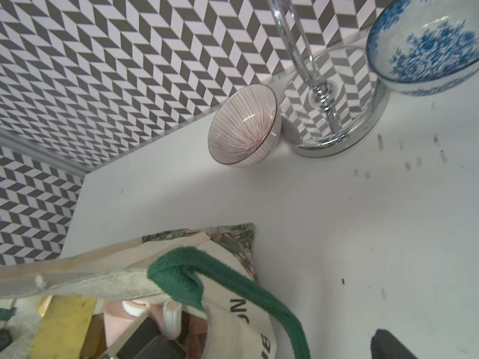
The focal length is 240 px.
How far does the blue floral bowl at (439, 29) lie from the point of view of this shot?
Depth: 276 mm.
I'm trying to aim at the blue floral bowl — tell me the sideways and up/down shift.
Translate 218 mm right and 135 mm up.
